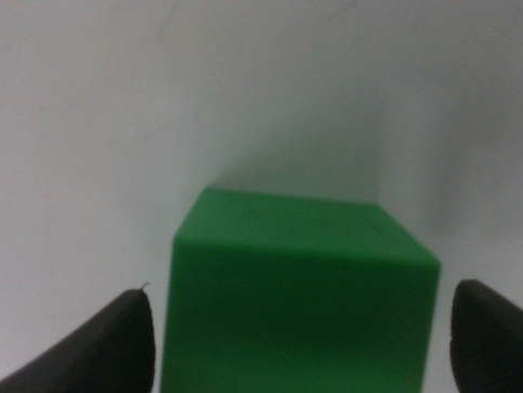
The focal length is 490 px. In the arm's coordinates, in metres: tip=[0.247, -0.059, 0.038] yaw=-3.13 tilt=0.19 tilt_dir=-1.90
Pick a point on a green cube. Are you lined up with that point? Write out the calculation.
Green cube: at (302, 295)
Spot straight below the gripper: (306, 317)
Gap right in the picture: about -0.002 m
Gap up in the picture: about 0.013 m
Picture right, in the arm's axes = (cos(yaw), sin(yaw)) = (cos(-3.13), sin(-3.13)) = (-1.000, -0.012)
Picture up, in the arm's axes = (-sin(yaw), cos(yaw)) = (0.012, -1.000)
Move = gap right * picture right + gap up * picture up = -0.002 * (-1.000, -0.012) + 0.013 * (0.012, -1.000) = (0.002, -0.013) m
New position = tip + move = (0.247, -0.059) + (0.002, -0.013) = (0.249, -0.072) m
Distance to move = sqrt(0.002^2 + (-0.013)^2) = 0.013 m
Lined up (within 0.02 m)? 0.013 < 0.02, so yes
